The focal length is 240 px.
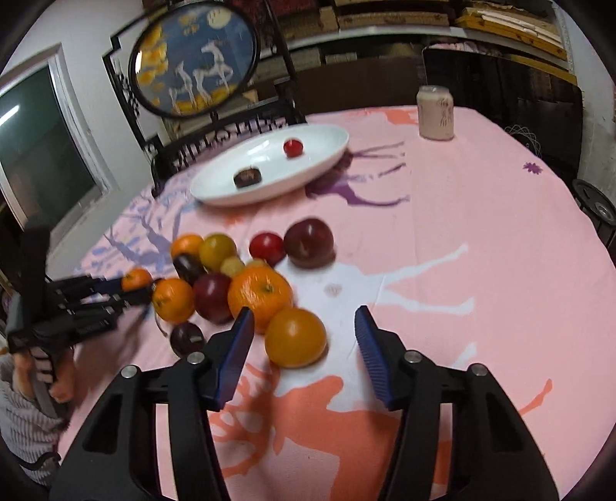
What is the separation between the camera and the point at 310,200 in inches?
10.67

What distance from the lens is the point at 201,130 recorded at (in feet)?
1.510

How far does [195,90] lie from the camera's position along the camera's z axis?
15.49 inches

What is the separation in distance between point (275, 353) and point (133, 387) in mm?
87

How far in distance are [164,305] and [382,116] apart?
1.791 ft

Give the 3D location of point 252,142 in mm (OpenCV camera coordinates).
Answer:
(-104, -217, 428)

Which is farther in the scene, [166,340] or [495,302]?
[166,340]

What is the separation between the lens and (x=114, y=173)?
98.6cm

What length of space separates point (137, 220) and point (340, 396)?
49.5cm

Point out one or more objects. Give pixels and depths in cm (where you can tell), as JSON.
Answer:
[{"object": "yellow-orange fruit", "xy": [295, 337], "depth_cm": 12.5}, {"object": "round deer screen", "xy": [195, 58]}]

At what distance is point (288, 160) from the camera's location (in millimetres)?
362

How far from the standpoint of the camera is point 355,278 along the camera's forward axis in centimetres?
17.8

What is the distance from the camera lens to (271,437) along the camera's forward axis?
4.19 inches

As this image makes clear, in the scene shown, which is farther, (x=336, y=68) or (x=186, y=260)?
(x=336, y=68)

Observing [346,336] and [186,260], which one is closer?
[346,336]

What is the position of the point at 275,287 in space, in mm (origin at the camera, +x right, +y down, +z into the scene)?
(-19, 23, 154)

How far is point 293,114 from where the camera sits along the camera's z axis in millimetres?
452

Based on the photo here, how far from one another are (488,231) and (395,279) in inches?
4.16
